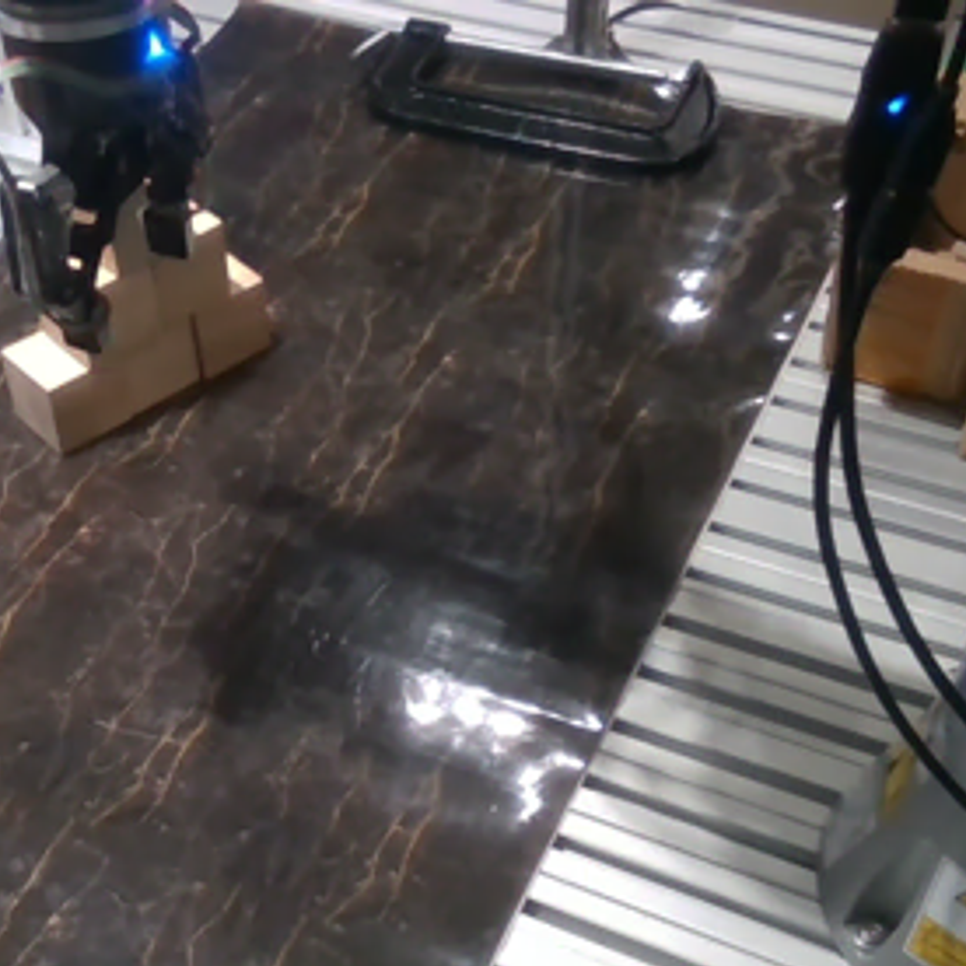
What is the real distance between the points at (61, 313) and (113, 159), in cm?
8.0
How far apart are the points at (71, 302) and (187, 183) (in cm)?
10.3
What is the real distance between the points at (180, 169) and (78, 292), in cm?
9.8
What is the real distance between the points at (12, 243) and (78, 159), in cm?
4.9
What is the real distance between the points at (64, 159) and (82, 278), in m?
0.06
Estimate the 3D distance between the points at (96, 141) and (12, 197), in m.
0.05
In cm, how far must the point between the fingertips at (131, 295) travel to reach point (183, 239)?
4.4
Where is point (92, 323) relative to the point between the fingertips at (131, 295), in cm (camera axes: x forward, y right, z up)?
-4.6, -1.3, -2.3
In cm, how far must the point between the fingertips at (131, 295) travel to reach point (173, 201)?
5.4
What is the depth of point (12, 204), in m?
0.73
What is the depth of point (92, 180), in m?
0.76
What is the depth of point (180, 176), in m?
0.83
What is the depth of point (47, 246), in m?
0.74
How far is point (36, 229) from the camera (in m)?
0.74
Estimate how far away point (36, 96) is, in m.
0.72
